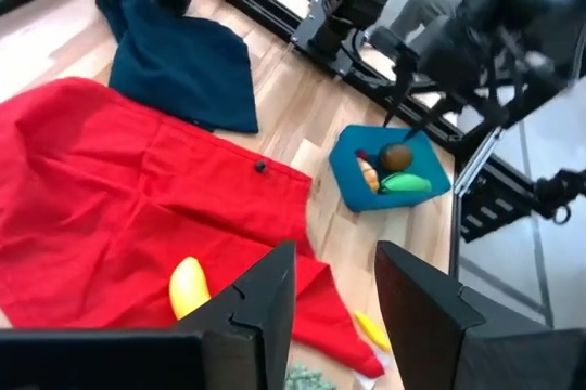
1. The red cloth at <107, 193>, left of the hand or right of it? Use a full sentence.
Measured against the claw, the red cloth at <107, 193> lies left.
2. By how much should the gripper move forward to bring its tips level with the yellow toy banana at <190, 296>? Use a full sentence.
Projected onto the approach axis, the distance from the fingertips to the yellow toy banana at <190, 296> comes to 200 millimeters.
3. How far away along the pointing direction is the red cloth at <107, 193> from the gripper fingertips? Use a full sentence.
Counting only the direction the gripper points, the red cloth at <107, 193> is ahead of the jaw tips by 262 millimeters.
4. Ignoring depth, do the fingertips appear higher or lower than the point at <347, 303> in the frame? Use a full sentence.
In the frame, the fingertips appear higher than the point at <347, 303>.
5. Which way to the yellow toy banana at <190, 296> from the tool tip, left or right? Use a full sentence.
To line up with the yellow toy banana at <190, 296>, the gripper must shift left.
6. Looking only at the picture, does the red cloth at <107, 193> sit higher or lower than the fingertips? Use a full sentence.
The red cloth at <107, 193> is higher in the picture.
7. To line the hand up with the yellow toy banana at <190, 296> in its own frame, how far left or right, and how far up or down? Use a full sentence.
To center the yellow toy banana at <190, 296> on the tool axis, the gripper moves 130 millimeters left and 158 millimeters down.
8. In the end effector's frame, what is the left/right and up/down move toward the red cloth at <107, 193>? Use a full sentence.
The sideways and vertical offset from the gripper's axis to the red cloth at <107, 193> is 230 millimeters left and 70 millimeters down.
